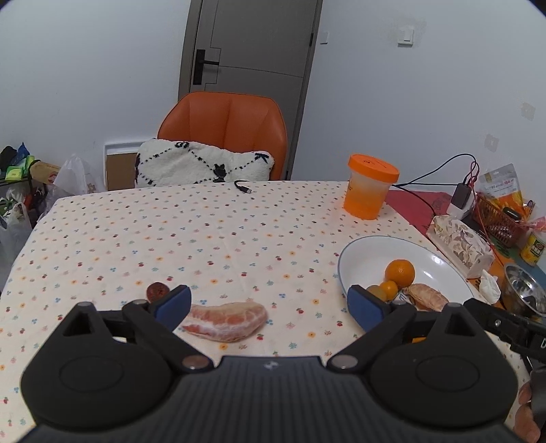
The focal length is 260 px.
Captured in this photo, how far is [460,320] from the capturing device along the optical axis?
7.5cm

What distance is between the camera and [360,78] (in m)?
1.132

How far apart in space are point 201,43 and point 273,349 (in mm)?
1619

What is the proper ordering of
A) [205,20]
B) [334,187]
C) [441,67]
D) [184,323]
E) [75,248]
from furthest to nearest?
[205,20]
[441,67]
[334,187]
[75,248]
[184,323]

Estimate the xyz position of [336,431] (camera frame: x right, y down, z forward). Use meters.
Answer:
(0.013, 0.040, 0.037)

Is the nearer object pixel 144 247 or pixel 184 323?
pixel 184 323

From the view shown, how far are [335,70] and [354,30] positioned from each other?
0.984 feet

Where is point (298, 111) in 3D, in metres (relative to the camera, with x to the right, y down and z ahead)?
(0.197, -0.837, 1.692)

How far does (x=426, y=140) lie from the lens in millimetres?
861

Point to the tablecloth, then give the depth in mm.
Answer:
(204,232), 359 mm

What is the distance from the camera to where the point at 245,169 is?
804 millimetres

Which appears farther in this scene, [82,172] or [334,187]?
[82,172]

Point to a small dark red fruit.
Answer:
(157, 290)

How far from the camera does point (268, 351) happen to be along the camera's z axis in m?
0.215

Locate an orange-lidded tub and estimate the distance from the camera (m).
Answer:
(370, 187), 0.435 m

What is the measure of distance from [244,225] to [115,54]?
149.0 centimetres

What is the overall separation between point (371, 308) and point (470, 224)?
701mm

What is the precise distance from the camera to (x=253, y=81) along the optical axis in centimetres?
146.0

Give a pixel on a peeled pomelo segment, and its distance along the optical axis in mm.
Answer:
(226, 320), 215 mm

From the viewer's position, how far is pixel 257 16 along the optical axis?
3.926ft

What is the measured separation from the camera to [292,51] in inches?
55.68
